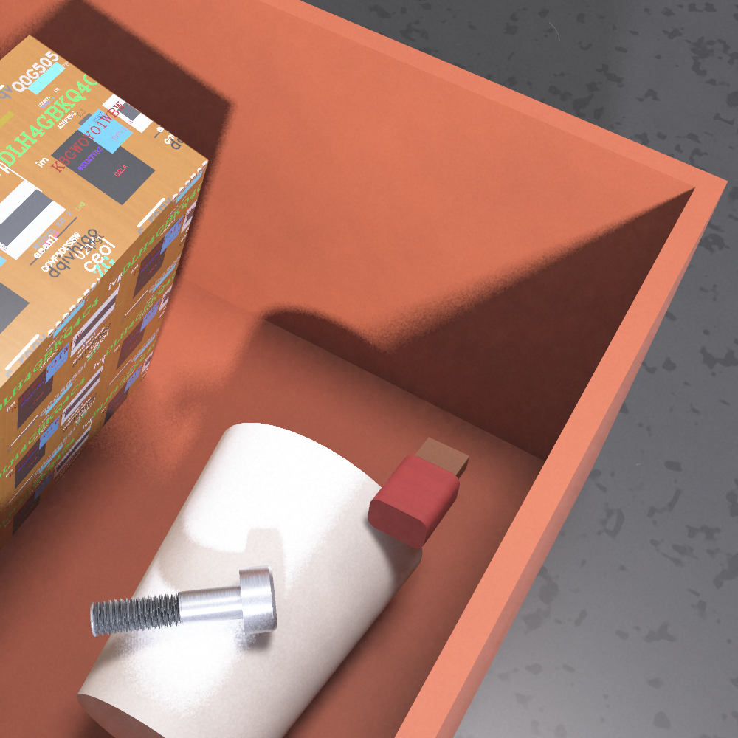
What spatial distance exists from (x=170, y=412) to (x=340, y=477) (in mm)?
125

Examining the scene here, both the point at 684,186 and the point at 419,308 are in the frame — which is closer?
the point at 684,186

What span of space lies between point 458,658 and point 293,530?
11.9 centimetres

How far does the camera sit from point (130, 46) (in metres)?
0.38

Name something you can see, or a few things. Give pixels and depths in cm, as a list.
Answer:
- plug [418,493]: 33.7 cm

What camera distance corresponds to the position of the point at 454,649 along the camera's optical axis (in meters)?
0.23

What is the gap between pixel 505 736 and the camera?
0.38m

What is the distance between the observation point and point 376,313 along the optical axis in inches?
16.76

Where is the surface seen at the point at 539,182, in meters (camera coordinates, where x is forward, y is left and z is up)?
(0.329, -0.051, 0.056)

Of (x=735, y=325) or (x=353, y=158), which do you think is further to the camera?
(x=735, y=325)

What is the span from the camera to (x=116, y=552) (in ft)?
1.35

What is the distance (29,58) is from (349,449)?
0.20 meters

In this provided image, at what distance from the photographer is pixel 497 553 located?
0.24 m

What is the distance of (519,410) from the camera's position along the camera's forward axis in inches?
16.73

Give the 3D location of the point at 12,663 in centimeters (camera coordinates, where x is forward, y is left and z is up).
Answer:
(38.6, 12.5, -10.3)

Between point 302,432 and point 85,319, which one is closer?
point 85,319

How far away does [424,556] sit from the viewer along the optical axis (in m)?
0.42

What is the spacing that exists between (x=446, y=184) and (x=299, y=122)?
55 millimetres
